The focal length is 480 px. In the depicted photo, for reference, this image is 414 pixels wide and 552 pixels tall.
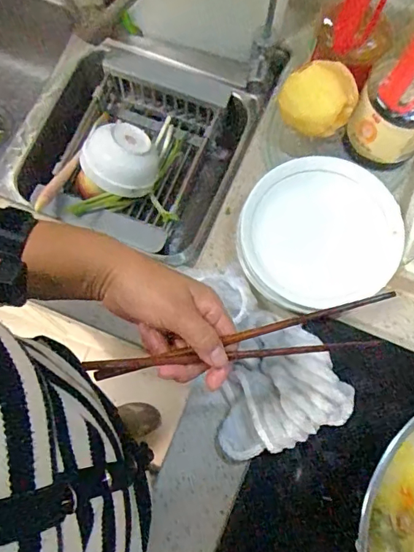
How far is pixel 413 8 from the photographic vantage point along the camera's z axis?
1.931ft

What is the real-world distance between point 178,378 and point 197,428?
218 mm

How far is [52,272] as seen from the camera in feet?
1.213

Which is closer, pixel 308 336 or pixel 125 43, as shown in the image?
pixel 308 336

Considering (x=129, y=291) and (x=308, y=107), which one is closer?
(x=129, y=291)

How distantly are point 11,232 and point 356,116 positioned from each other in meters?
0.465

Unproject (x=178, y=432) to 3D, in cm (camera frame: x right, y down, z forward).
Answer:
(-3.6, 19.3, 57.1)

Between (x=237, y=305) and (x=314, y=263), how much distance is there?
110 mm

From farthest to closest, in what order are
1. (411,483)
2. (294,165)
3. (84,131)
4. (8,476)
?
(84,131) → (294,165) → (411,483) → (8,476)

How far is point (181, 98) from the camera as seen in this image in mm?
808

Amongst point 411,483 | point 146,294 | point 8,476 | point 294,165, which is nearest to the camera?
point 8,476

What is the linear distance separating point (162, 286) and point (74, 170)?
439 millimetres

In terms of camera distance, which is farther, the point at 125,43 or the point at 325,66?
the point at 125,43

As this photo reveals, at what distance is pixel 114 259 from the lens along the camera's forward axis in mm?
375

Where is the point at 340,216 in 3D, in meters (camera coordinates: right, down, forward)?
(0.164, -0.072, 0.607)

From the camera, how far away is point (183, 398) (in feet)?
1.915

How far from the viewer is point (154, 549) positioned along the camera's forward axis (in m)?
0.523

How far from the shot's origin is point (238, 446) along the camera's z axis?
1.777ft

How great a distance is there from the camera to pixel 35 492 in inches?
9.20

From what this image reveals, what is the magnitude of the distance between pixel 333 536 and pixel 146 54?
74.2 centimetres

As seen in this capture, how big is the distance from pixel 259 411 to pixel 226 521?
138 millimetres

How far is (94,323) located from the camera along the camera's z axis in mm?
609

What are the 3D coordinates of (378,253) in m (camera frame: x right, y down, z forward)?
(0.209, -0.026, 0.598)
